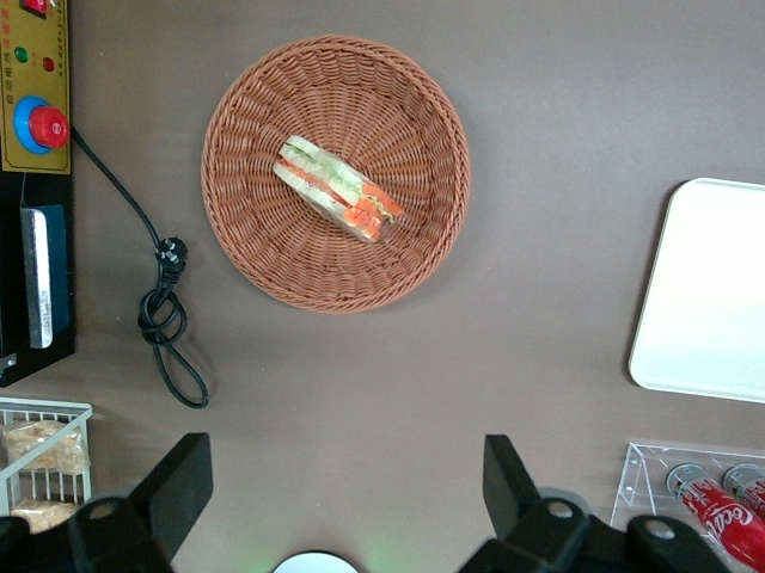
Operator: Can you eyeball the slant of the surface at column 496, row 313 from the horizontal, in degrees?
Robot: 0
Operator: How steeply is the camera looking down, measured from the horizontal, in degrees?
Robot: 78
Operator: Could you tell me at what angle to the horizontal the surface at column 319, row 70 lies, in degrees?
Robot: 60
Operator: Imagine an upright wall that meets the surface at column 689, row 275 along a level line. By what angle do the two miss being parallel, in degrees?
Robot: 89
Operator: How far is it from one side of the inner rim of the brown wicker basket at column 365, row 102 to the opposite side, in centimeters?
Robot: 27
